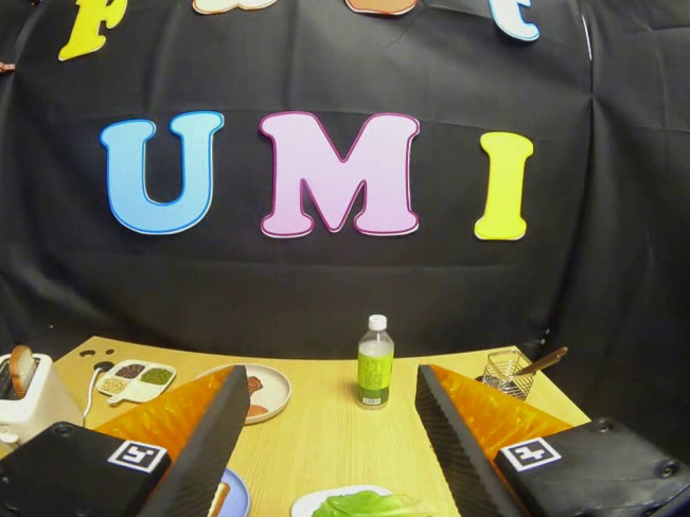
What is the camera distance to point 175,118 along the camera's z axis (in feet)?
2.267

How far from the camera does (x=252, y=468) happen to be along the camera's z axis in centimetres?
42.7

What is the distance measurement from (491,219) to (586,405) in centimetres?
78.1

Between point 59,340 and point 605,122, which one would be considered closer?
point 605,122

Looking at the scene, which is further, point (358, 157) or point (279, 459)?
point (358, 157)

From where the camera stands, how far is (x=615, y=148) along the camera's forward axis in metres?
0.743

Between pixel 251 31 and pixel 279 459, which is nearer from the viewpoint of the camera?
pixel 279 459

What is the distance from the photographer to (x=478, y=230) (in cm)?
83.5

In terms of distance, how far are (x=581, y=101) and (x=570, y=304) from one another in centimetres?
72.6

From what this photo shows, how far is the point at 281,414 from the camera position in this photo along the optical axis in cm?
58.3

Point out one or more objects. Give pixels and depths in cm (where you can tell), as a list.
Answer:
- divided white dish (137,380): 60.5 cm
- wooden utensil (550,359): 52.2 cm
- blue plate (233,506)
- white toaster (25,407)
- wooden table (319,452): 47.9 cm
- green drink bottle (375,363): 57.1 cm

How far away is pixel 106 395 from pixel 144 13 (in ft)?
3.635

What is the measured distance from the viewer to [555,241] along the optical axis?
0.874m

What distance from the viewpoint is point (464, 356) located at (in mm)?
805

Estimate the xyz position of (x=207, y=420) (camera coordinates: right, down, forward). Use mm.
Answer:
(-45, 63, 98)

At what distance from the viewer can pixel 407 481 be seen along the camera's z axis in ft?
1.330

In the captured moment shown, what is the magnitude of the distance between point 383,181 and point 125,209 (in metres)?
0.640

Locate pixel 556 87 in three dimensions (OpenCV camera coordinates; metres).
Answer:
(0.627, -0.557, 0.756)
